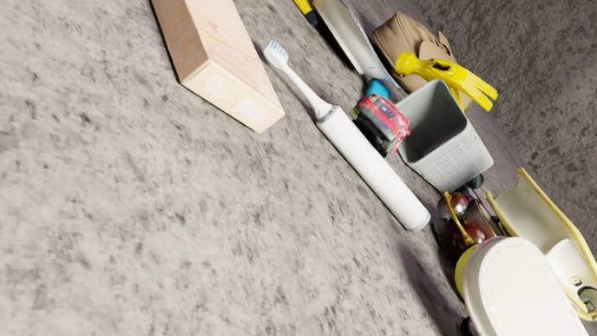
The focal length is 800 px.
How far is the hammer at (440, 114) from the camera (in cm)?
110.9
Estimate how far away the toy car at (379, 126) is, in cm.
74.1
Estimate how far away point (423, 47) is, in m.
1.288
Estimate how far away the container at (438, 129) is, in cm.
98.4
